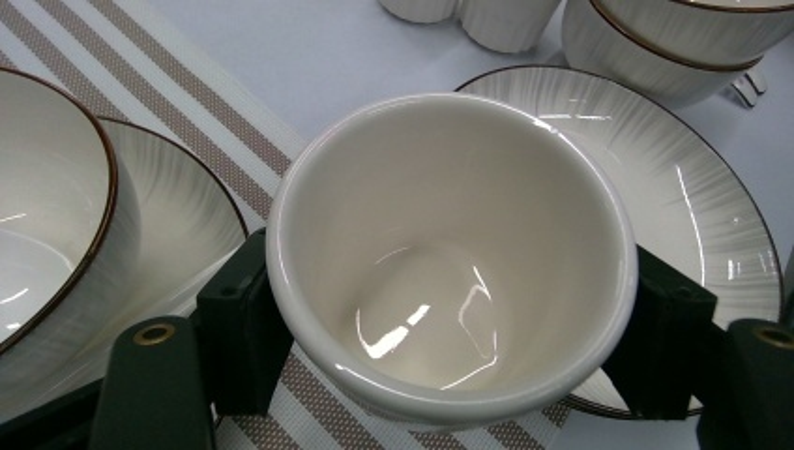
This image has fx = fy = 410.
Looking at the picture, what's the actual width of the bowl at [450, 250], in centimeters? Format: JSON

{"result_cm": 6.3}

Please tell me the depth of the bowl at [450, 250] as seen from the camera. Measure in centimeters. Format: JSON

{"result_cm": 12.1}

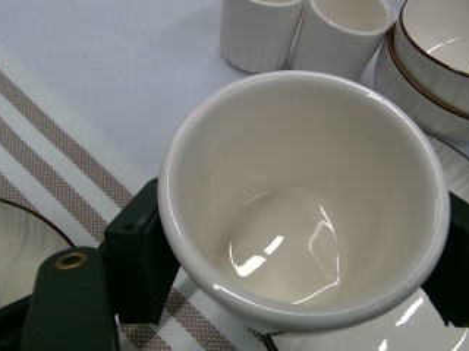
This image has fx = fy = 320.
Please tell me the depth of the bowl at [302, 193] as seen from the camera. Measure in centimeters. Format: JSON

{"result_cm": 11.9}

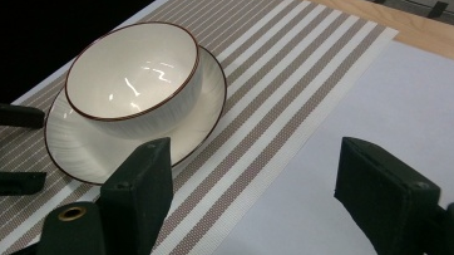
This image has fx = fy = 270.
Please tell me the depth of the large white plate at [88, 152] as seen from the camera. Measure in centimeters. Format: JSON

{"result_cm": 26.5}

